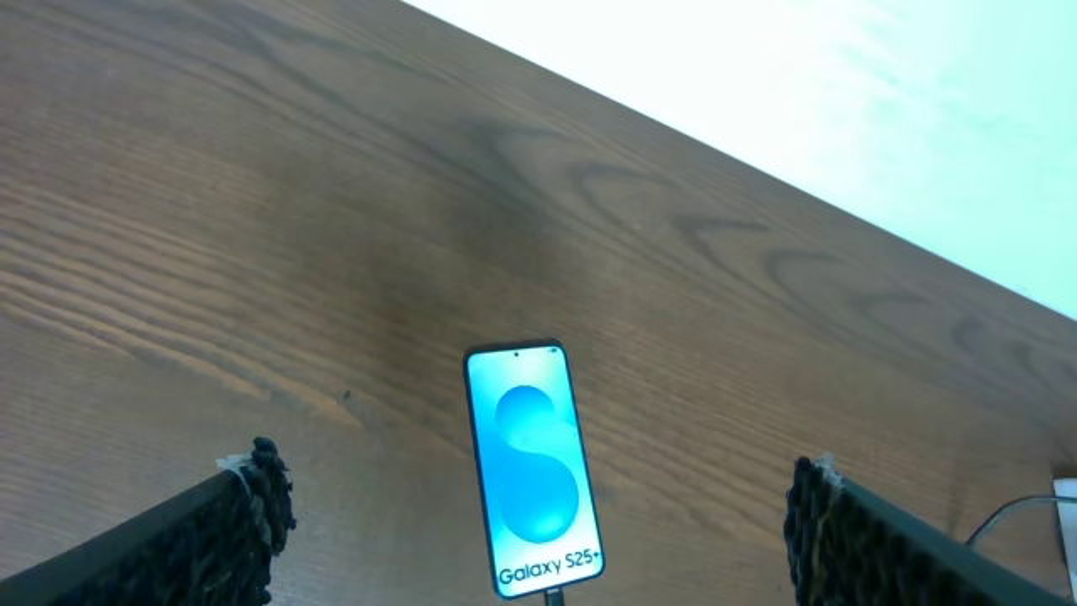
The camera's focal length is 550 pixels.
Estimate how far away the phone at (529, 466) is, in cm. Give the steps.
True span ≈ 7.4 cm
Edge pixels: (477, 474), (584, 458)
Span in the image = √((584 - 477)² + (474 - 458)²) = 108 px
Distance = focal length · true span / span in the image = 550 · 7.4 / 108 = 37.7 cm
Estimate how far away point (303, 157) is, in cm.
39.4
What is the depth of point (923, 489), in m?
0.48
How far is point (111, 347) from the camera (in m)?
0.32
